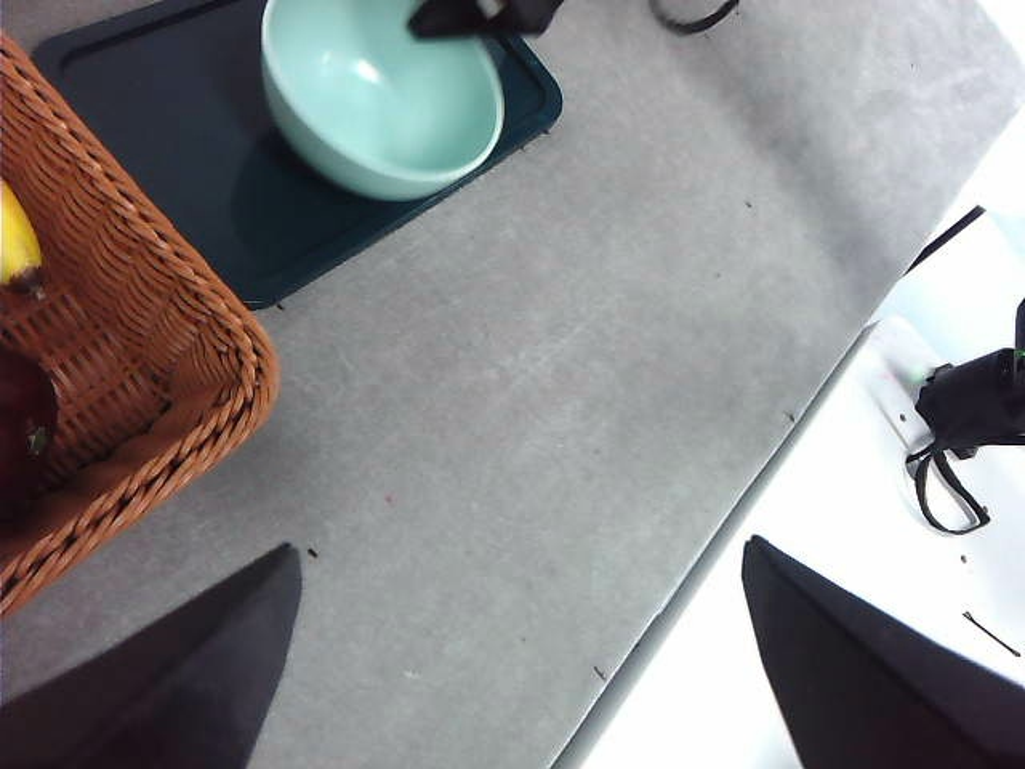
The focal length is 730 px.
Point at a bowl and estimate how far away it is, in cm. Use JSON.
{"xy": [393, 112], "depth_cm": 41.4}
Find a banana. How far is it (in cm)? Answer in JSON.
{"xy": [20, 249], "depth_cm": 28.3}
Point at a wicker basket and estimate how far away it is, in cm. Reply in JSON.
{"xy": [162, 367], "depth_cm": 32.0}
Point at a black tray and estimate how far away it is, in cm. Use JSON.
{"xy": [162, 79], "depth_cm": 37.3}
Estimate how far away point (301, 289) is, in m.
0.37
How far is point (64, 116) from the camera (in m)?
0.29
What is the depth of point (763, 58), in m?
0.60
